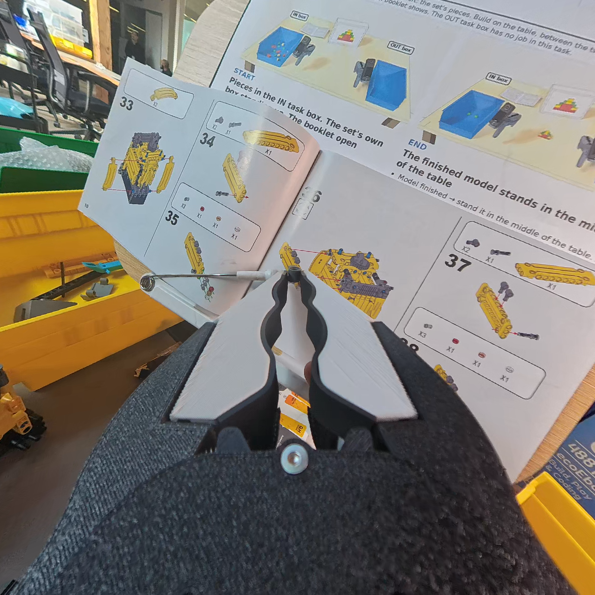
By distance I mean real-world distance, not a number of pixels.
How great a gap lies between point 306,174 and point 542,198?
0.132 m

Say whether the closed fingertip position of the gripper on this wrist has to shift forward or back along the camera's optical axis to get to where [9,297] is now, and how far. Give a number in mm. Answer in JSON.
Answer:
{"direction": "forward", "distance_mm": 150}

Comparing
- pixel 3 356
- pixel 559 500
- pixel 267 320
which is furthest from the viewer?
pixel 559 500

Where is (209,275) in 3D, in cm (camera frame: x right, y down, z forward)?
(-5.7, -1.4, 16.2)

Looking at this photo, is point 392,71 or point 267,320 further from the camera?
point 392,71

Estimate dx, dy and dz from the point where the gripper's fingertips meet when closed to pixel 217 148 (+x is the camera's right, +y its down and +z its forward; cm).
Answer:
(-5.3, -8.4, 1.2)

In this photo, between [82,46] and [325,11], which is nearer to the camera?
[325,11]

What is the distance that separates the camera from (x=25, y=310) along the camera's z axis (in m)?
0.278

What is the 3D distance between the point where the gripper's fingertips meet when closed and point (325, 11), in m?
0.174

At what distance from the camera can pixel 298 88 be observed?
0.166 m

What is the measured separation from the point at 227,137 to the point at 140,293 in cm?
18.2

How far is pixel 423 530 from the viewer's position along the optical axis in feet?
0.139

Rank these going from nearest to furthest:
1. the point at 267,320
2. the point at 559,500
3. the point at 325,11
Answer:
the point at 267,320 < the point at 325,11 < the point at 559,500

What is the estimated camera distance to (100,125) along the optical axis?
2804 mm

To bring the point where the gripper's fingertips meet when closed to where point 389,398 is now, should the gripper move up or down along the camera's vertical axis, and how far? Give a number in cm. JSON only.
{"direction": "down", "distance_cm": 4.2}

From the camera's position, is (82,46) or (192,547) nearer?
(192,547)

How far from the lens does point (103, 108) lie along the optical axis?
2610mm

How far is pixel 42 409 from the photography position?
235 mm

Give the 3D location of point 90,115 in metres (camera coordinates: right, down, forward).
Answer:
(-2.102, -1.853, 2.537)

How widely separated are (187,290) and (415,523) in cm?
16.3

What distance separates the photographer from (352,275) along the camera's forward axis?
0.155 meters

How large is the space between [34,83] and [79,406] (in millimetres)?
2568

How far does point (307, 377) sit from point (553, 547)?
0.991 feet

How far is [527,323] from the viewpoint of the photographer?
0.135 meters

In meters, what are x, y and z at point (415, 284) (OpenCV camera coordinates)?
(0.070, -0.007, 0.147)

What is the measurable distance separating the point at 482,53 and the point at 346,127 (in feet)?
0.270

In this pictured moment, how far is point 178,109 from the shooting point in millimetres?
178
